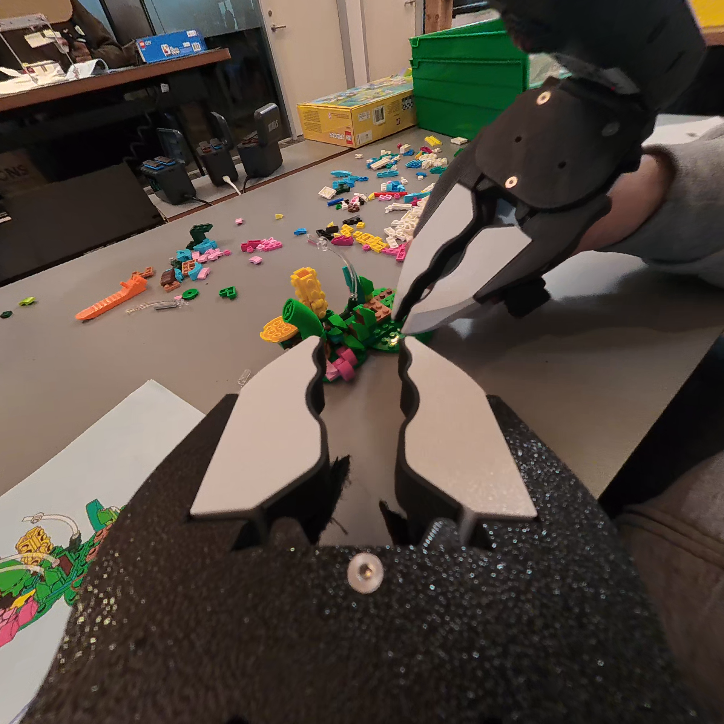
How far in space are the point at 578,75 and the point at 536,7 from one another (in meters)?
0.078

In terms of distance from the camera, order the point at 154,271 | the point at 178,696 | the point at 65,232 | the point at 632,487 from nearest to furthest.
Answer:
the point at 178,696 → the point at 632,487 → the point at 154,271 → the point at 65,232

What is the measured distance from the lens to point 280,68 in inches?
125.39

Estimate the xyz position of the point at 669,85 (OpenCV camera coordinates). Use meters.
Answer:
(0.131, -0.118, 0.130)

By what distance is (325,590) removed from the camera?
0.047 metres

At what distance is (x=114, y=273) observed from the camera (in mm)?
370

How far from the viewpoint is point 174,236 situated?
42.2 cm

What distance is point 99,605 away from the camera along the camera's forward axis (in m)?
0.049

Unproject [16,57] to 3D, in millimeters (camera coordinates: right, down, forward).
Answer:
(-1203, -1059, 1058)

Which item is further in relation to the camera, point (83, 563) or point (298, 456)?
point (83, 563)

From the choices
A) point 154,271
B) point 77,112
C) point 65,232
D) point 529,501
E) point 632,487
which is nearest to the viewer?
point 529,501

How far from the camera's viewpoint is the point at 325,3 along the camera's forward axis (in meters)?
3.220

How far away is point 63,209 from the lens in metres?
0.467

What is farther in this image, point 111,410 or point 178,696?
point 111,410

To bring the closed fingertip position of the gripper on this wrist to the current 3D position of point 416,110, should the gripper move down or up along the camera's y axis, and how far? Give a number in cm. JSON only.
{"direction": "up", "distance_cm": 50.4}

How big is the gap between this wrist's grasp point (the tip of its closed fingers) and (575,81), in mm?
164

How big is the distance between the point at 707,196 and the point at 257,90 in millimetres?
4398

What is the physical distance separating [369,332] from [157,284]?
0.275m

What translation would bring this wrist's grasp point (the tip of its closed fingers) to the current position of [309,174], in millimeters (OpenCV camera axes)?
(-91, -313, 378)

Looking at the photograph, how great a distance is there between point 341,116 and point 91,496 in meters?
0.674

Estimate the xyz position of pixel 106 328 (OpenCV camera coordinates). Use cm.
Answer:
(-24.9, -3.3, 29.5)

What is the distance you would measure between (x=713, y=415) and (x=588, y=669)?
1.045ft

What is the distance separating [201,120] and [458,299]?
8.803 ft

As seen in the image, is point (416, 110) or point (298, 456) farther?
point (416, 110)

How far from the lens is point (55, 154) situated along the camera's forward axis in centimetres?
132.2

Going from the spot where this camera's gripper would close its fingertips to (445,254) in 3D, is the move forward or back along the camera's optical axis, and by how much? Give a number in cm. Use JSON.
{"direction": "forward", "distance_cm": 5.4}

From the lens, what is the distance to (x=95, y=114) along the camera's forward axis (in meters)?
1.179
